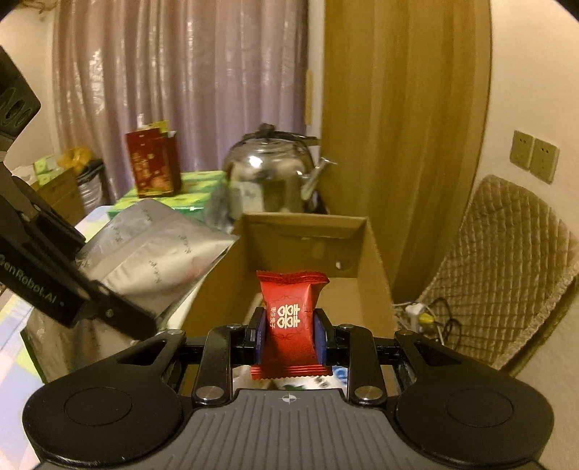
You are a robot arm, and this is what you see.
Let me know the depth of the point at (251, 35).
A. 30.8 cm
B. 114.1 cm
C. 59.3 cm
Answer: B. 114.1 cm
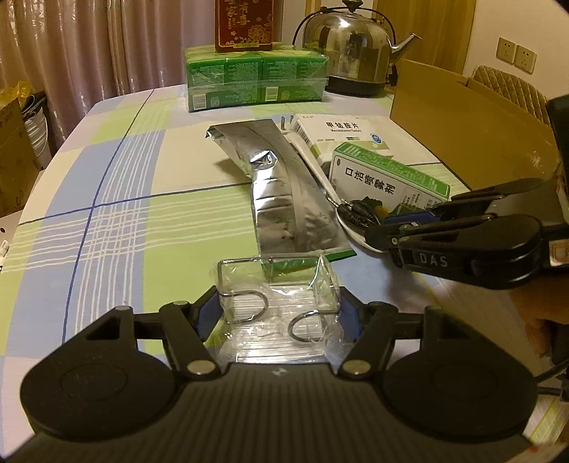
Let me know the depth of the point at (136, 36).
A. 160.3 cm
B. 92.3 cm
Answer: B. 92.3 cm
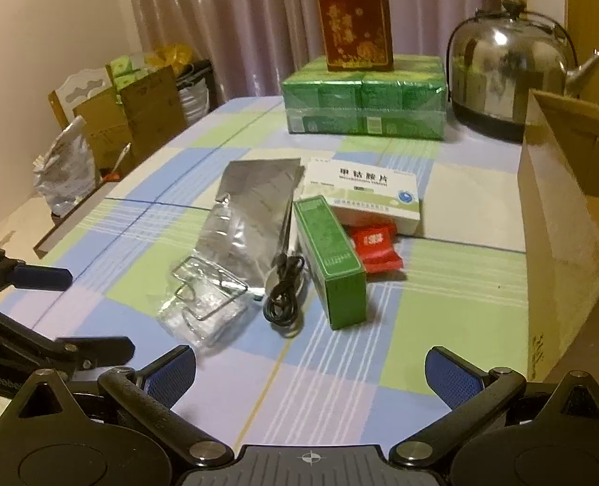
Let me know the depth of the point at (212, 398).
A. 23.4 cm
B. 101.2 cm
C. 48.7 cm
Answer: A. 23.4 cm
